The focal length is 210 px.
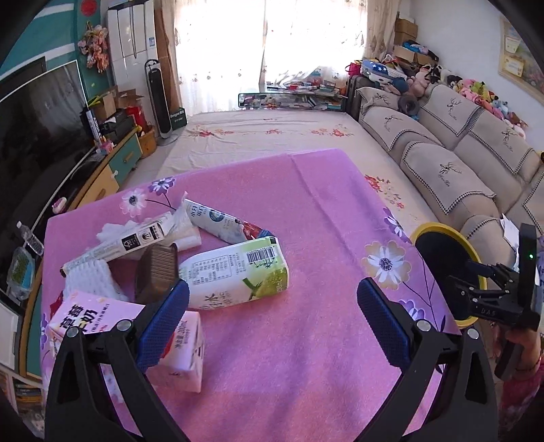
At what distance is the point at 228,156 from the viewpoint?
4.488ft

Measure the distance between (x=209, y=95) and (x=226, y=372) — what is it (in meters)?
2.742

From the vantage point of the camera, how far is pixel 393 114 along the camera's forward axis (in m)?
1.398

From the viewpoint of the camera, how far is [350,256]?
0.831ft

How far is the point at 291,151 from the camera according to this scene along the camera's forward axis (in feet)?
4.633

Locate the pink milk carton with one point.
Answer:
(99, 316)

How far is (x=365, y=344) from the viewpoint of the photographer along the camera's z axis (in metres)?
0.179

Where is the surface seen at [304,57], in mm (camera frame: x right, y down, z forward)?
(420, -2038, 1938)

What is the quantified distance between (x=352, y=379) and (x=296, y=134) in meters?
1.708

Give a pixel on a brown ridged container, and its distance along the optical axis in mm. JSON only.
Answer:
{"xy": [157, 272], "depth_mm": 173}

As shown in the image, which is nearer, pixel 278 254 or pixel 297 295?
pixel 278 254

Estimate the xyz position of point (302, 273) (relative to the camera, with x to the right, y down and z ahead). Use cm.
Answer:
(3.8, 5.7, 23.8)

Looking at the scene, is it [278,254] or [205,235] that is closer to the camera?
[278,254]

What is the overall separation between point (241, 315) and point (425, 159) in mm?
1436

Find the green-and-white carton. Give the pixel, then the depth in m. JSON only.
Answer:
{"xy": [238, 275], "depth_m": 0.183}

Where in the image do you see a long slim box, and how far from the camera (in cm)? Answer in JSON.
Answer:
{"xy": [119, 244], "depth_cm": 18.5}

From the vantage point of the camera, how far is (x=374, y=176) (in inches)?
49.24

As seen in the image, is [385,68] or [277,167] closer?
[277,167]

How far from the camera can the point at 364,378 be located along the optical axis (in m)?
0.154

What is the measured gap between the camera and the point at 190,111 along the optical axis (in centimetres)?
225.2

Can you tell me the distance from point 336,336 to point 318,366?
37 millimetres

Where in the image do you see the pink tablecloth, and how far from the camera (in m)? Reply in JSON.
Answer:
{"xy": [305, 356], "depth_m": 0.175}
